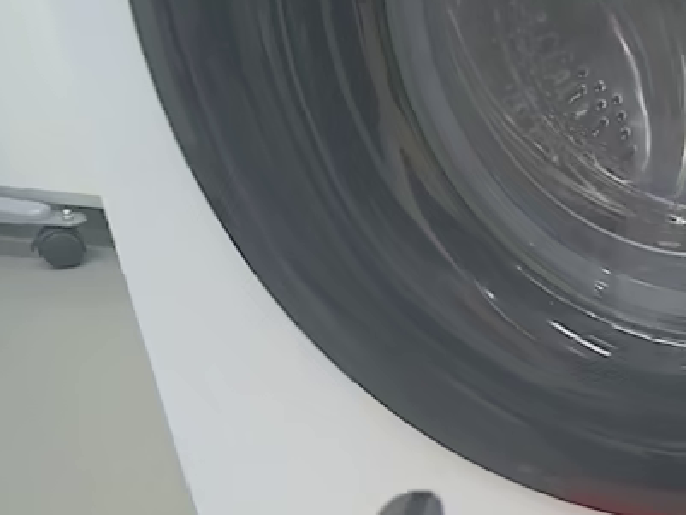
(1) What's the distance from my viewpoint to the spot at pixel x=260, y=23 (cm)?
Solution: 37.1 cm
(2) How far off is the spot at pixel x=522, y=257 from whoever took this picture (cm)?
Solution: 40.8 cm
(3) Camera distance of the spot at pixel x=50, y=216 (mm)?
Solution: 1132 mm
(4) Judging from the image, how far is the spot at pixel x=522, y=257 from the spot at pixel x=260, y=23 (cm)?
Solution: 14.9 cm
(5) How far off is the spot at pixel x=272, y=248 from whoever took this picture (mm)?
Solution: 405 mm
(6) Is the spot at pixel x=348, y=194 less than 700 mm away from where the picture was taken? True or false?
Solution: true
